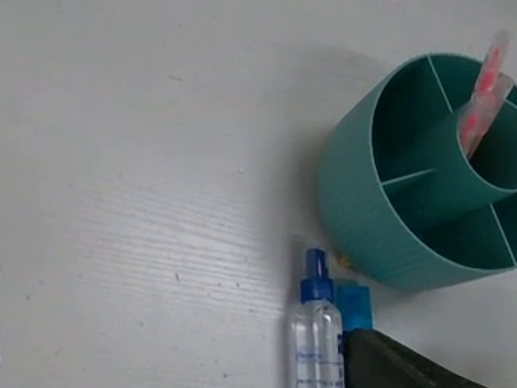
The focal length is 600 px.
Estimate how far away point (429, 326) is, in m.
0.45
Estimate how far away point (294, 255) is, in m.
0.43
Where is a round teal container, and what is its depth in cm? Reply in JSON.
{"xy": [423, 215], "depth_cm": 39.8}
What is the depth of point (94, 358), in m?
0.37
